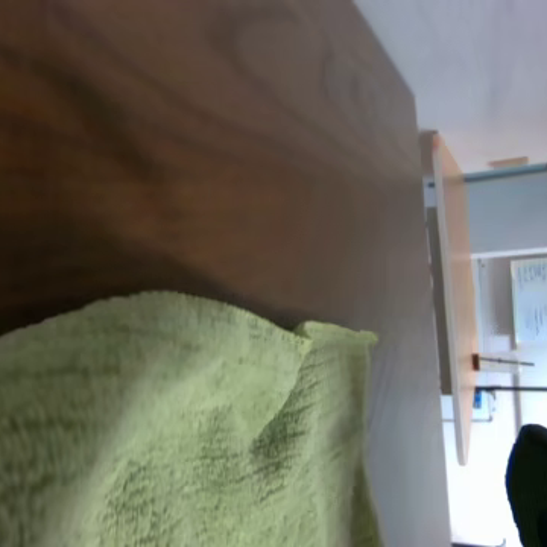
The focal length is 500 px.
Query: Relative to the gripper, how far over to the left or right is the cloth near (192, 447)?
1: left: 2.4 cm 2: right: 2.4 cm
Result: 1
Query: find the forward offset of the cloth near (192, 447) from the fingertips along the tool axis
1: 3.6 cm 2: 1.8 cm
Result: 1
